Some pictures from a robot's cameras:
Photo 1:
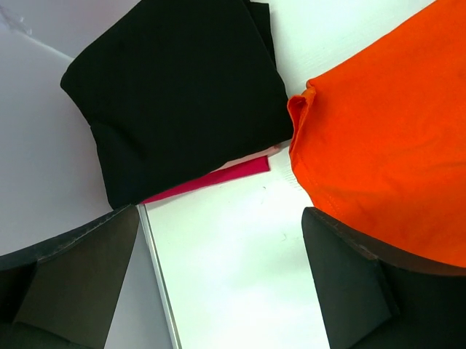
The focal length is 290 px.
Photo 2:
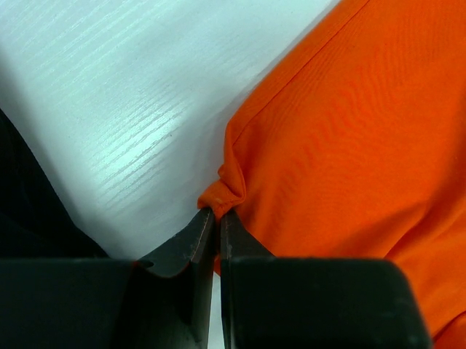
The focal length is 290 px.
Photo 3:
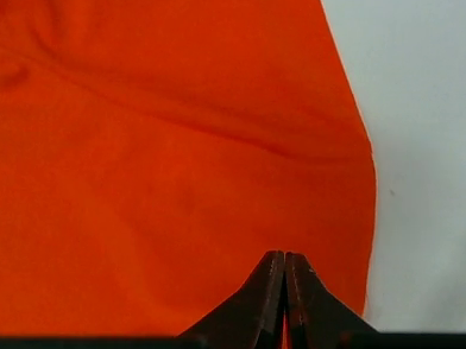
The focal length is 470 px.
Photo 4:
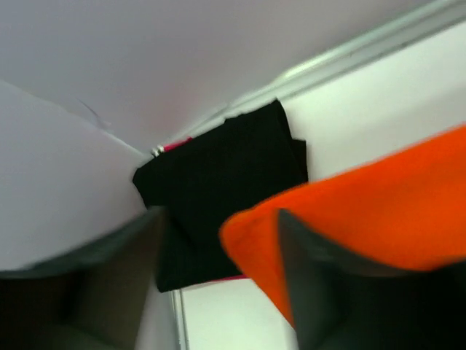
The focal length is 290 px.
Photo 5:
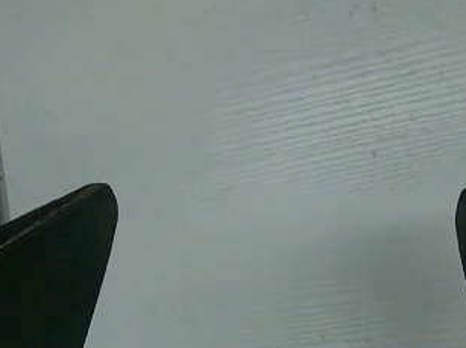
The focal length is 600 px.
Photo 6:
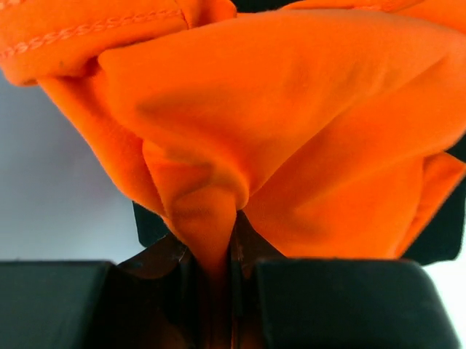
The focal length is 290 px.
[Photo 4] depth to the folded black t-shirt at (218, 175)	17.3 inches.
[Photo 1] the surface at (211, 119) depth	12.9 inches.
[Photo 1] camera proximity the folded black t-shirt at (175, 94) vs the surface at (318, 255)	The surface at (318, 255).
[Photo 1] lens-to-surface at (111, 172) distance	14.7 inches.
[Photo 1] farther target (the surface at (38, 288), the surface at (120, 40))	The surface at (120, 40).
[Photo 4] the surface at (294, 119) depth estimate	19.4 inches.
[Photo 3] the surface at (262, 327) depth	3.3 inches.
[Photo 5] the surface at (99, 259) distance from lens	5.8 inches.
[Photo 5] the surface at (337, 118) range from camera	12.7 inches.
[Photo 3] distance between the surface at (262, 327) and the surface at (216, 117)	6.8 inches.
